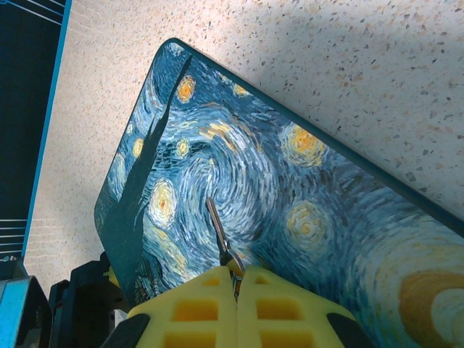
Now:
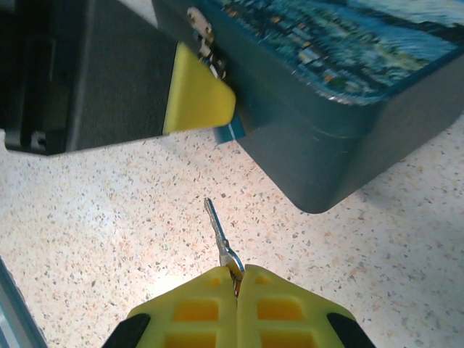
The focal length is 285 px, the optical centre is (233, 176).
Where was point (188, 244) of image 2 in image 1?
out of view
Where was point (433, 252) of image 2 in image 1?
out of view
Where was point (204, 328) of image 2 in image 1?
on the gripper
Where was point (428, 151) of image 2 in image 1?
out of view
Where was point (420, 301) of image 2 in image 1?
out of view
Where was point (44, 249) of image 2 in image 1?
out of view
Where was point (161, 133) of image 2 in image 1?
moved
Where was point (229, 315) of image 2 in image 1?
on the gripper
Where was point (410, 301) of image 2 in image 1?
out of view
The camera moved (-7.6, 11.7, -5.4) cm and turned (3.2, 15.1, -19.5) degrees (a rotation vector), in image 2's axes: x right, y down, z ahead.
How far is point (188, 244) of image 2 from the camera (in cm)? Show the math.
In image 1: out of view, so can't triangulate
Depth by eye ≈ 21.8 cm
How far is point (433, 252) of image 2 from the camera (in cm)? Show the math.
In image 1: out of view, so can't triangulate
Depth by eye ≈ 15.7 cm
